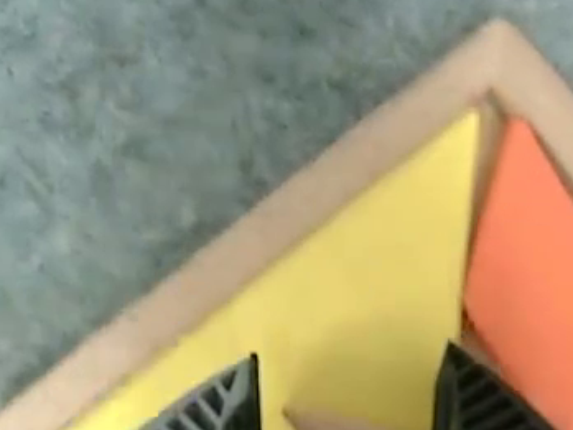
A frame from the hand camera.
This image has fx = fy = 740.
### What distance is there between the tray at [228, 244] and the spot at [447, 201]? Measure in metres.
0.040 metres.

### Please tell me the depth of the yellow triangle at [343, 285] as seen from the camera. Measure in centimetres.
13.2 centimetres.

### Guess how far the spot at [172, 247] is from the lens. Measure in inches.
5.7 inches.

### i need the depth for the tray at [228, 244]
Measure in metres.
0.136 metres.

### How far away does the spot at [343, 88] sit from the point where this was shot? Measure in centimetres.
14.4 centimetres.

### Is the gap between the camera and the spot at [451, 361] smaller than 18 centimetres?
Yes.

